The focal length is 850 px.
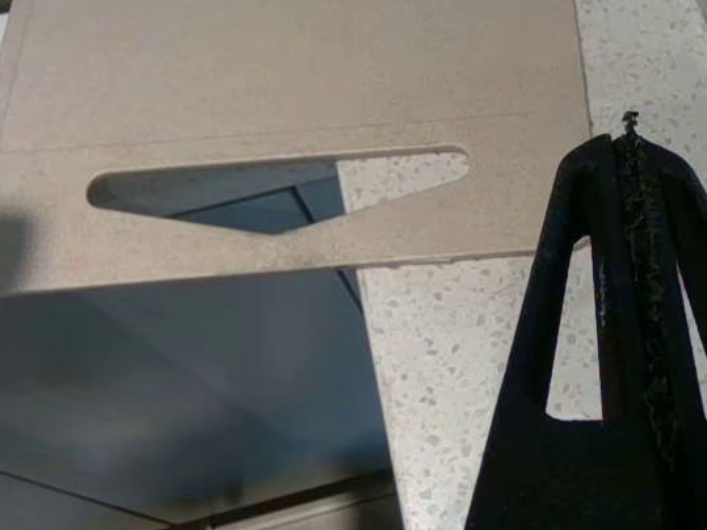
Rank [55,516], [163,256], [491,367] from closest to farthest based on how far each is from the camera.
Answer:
[491,367] → [163,256] → [55,516]

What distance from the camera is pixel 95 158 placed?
0.367 meters

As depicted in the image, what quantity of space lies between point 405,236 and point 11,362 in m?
0.282

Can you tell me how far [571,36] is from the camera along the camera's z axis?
0.339m

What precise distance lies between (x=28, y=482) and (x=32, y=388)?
221 millimetres

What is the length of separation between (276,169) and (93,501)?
58.5 cm

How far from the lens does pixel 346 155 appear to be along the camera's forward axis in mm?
344

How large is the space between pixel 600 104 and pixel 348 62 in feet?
0.350

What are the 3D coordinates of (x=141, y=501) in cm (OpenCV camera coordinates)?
(-19.2, 22.1, 88.4)

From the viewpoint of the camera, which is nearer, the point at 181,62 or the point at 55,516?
the point at 181,62

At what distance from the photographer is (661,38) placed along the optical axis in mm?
331

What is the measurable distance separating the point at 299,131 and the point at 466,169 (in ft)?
0.229

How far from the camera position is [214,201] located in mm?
363

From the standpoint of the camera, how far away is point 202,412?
661mm

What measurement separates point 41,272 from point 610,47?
0.781 ft

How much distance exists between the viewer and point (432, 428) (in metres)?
0.299

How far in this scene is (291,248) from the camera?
0.333 metres

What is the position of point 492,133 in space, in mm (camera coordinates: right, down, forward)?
(55, -52, 332)

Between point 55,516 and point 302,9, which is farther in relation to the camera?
point 55,516

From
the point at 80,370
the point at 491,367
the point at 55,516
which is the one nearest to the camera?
the point at 491,367

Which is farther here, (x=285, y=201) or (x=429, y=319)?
(x=285, y=201)

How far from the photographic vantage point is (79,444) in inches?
26.68

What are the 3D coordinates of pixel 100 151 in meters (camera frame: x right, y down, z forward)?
(-0.099, -0.046, 0.368)
